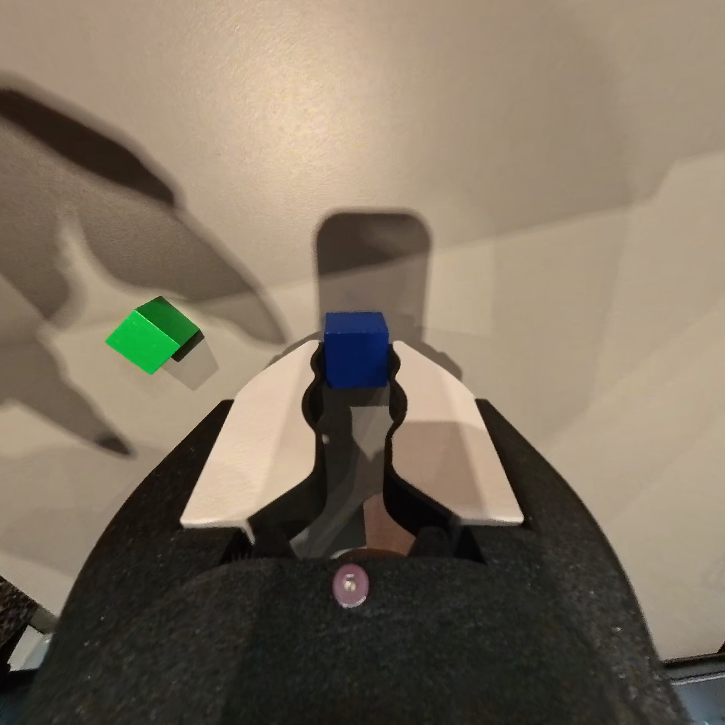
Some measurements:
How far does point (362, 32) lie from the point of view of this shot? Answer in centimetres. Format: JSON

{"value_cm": 10.0}

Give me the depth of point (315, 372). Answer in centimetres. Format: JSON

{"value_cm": 10.6}

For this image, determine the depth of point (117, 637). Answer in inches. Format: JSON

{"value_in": 1.8}

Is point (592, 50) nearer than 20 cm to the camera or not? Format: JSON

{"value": true}

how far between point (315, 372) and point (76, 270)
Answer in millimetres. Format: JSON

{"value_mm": 110}

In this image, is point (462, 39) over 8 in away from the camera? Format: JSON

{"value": false}

